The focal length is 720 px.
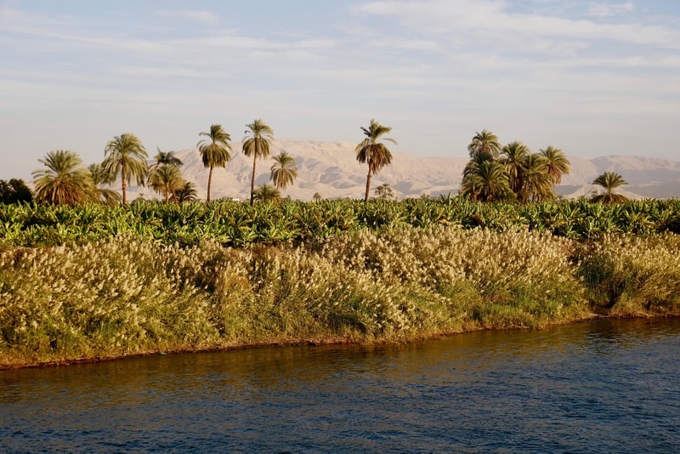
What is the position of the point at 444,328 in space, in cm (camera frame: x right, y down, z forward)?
(354, 343, 2419)

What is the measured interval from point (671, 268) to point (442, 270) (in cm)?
1019

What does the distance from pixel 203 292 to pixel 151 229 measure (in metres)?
11.5

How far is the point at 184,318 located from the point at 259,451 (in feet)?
28.8

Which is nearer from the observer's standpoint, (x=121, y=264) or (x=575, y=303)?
(x=121, y=264)

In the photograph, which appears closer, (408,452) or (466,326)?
(408,452)

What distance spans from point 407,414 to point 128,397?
6320 mm

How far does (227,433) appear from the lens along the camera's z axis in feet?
46.0

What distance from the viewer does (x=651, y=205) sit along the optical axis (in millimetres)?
45125

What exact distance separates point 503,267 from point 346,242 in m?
6.12

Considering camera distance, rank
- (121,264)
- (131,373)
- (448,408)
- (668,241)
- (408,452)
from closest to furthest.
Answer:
(408,452) → (448,408) → (131,373) → (121,264) → (668,241)

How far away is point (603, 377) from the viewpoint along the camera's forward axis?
59.9 ft

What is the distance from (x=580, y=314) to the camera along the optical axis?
89.6 feet

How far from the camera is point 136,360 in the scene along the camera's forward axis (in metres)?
19.8

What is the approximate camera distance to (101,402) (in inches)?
623

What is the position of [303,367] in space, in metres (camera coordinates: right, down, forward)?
(-1.00, 3.79, 19.33)

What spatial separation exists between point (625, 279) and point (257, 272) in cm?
1485

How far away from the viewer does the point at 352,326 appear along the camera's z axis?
897 inches

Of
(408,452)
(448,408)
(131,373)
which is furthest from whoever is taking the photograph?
(131,373)

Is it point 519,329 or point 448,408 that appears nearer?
point 448,408

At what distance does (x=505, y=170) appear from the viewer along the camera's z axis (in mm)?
64750

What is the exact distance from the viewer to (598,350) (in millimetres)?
21500

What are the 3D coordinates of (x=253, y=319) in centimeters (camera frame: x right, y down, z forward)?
(-267, 285, 2214)
